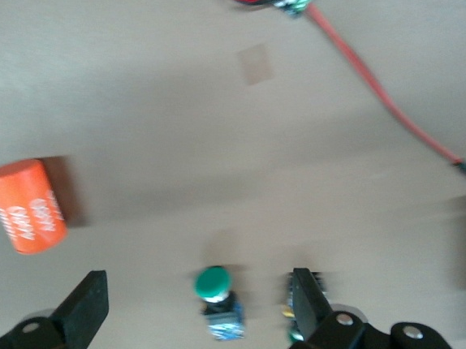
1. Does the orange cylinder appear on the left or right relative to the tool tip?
left
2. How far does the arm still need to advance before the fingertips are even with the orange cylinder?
approx. 116 mm
